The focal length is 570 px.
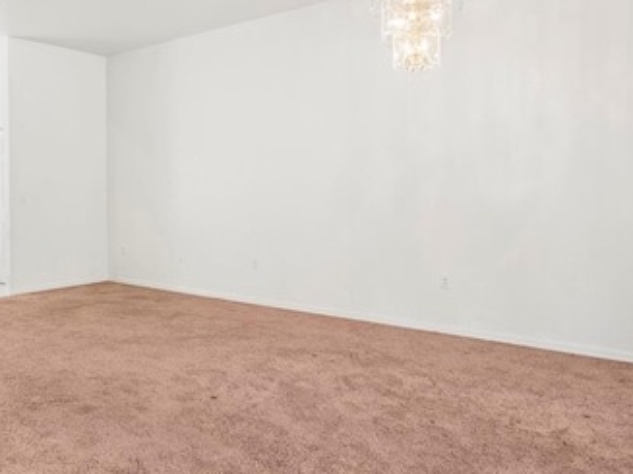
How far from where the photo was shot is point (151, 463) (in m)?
2.68

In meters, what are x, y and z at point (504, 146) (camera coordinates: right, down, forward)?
(1.52, -0.76, 4.86)

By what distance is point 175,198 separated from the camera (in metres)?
7.09

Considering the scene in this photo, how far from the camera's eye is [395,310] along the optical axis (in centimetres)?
550

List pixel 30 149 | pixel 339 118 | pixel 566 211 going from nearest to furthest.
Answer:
pixel 566 211 → pixel 339 118 → pixel 30 149

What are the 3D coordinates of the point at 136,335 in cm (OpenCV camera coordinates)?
(-159, 86, 494)

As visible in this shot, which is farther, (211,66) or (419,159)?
(211,66)

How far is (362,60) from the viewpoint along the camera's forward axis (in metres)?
5.50

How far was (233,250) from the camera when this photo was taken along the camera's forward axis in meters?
6.62

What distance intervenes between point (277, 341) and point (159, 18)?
3760 millimetres

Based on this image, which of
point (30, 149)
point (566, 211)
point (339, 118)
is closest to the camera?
point (566, 211)

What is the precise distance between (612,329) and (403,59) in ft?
8.52

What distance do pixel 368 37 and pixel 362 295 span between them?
8.19 feet

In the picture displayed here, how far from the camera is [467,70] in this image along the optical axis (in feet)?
16.2

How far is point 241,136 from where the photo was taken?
6441 millimetres

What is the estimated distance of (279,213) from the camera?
6.21 meters

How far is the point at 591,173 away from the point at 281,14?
343 centimetres

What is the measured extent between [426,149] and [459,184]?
17.1 inches

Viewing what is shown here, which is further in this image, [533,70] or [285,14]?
[285,14]

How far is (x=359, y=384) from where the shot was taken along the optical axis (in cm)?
388

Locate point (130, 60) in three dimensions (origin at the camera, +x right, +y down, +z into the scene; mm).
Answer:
(-2528, -2387, 7350)

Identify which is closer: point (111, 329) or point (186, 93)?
point (111, 329)

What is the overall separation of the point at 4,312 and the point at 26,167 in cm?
200
